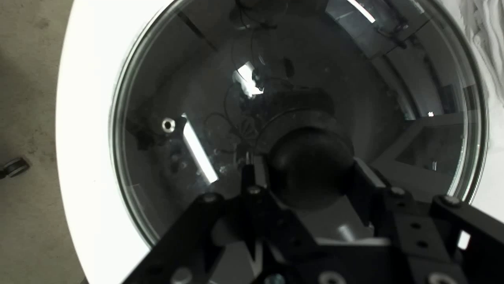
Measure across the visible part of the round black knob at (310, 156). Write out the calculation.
Real size: about 4.6 cm
Opposite edges: (310, 127), (310, 210)
Apparent size = 210 - 127 = 83 px
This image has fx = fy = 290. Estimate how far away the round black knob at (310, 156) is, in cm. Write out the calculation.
Distance from the camera = focal length * real size / apparent size = 290 * 4.6 / 83 = 16.1 cm
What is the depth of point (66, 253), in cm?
121.8
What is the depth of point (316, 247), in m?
0.09
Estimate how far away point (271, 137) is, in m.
0.17
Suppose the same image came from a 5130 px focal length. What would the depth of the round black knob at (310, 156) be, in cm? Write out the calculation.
Distance from the camera = focal length * real size / apparent size = 5130 * 4.6 / 83 = 284.3 cm
